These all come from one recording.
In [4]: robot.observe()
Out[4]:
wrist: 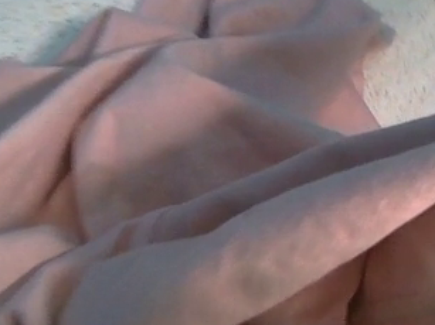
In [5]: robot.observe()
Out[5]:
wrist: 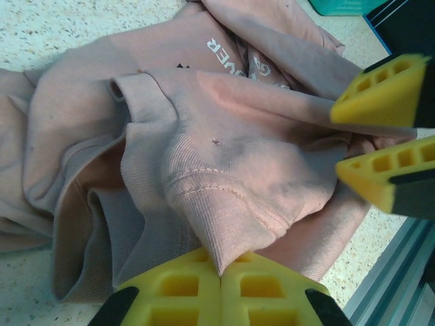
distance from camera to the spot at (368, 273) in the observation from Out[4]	13.7 cm
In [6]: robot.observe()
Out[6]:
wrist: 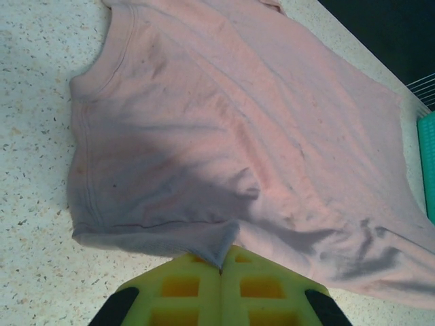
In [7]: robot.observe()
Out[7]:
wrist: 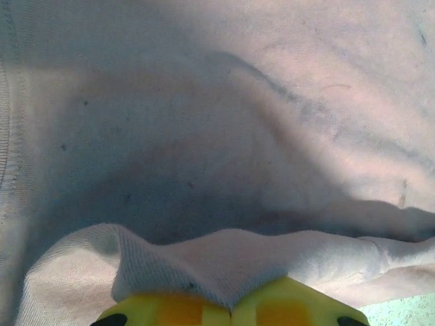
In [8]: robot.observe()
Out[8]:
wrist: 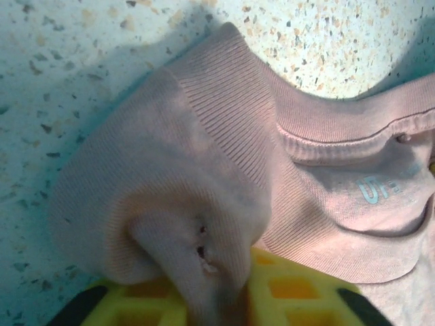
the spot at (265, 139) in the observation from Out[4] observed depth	20.0 cm
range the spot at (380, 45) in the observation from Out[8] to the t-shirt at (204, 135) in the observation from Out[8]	11.1 cm
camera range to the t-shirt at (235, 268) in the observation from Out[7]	8.4 cm
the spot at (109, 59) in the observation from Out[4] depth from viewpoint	23.7 cm
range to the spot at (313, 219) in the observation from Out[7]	23.8 cm
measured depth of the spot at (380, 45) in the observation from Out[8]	12.7 cm
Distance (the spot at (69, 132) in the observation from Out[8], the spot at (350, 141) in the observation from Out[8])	10.9 cm
